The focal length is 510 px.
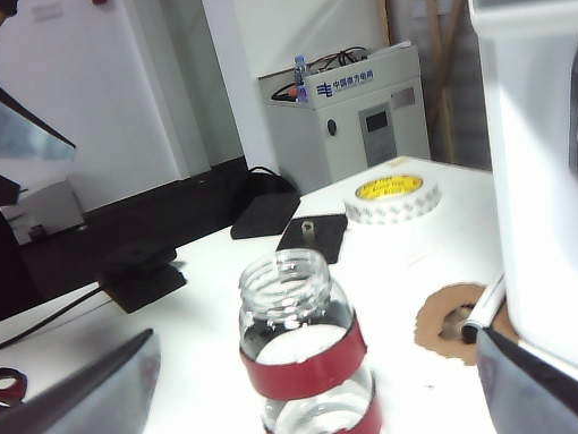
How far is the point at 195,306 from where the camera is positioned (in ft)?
1.709

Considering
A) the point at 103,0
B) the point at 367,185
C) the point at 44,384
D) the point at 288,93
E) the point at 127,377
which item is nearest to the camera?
the point at 127,377

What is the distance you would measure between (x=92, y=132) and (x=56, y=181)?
0.398 meters

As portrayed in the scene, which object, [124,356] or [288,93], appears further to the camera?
[288,93]

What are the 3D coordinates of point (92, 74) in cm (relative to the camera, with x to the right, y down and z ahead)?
(-124.6, -90.7, 331.1)

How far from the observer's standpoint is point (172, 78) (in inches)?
136.74

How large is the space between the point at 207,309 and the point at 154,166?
3211mm

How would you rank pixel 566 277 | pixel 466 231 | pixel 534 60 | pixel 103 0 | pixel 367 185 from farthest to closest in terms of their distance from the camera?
pixel 103 0 → pixel 367 185 → pixel 466 231 → pixel 566 277 → pixel 534 60

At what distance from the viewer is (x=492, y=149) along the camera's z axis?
306mm

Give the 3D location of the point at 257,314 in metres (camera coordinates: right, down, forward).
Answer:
(-0.015, 0.047, 0.251)

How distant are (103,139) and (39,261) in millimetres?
872

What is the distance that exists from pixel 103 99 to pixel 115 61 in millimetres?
250

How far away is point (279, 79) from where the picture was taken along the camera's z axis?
2100mm

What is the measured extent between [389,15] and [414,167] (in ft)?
5.444

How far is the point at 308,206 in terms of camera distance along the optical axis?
0.709 metres

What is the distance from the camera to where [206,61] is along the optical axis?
352.2 centimetres

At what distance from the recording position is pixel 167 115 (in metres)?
3.521

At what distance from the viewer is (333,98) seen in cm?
173.4

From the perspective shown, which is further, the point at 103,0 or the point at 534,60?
the point at 103,0

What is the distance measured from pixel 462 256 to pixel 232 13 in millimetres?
1814

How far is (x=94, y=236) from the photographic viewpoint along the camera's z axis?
10.626ft

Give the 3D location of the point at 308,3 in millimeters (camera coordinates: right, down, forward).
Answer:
(83, -893, 2145)

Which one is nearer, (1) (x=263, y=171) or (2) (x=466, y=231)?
(2) (x=466, y=231)
